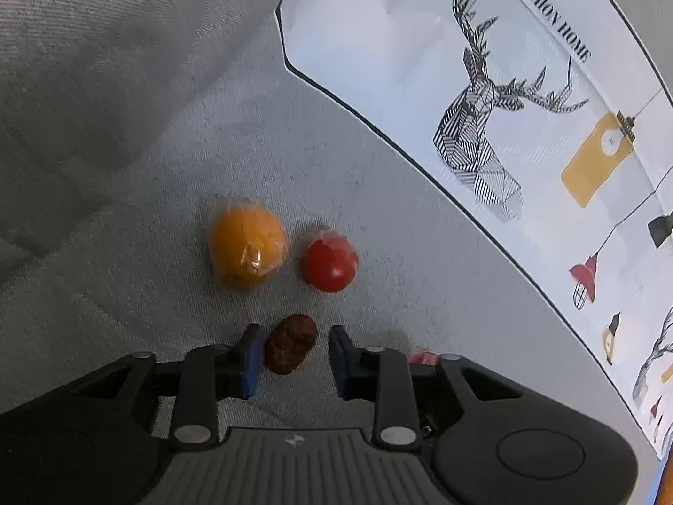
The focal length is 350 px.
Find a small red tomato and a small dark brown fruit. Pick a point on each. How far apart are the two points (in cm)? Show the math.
Small red tomato: pixel (330, 263), depth ~ 18.1 cm
Small dark brown fruit: pixel (291, 344), depth ~ 16.8 cm
Gap in the image plane ~ 4.5 cm
Depth gap = 18.1 - 16.8 = 1.3 cm
Total distance = sqrt(gap in the image plane**2 + depth gap**2) = sqrt(4.5**2 + 1.3**2) = 4.7 cm
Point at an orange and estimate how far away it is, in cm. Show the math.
Location: (246, 247)
Edge pixels: (237, 205), (259, 285)
Span in pixels = sqrt((259 - 237)**2 + (285 - 205)**2) = 83 px
Actual span ~ 3.9 cm
Depth = focal length * actual span / span in pixels = 350 * 3.9 / 83 = 16.4 cm
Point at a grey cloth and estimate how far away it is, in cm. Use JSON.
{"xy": [119, 215], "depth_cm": 16.4}
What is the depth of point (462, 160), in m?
0.28
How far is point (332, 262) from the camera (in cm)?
18.1
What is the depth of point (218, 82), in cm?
19.2
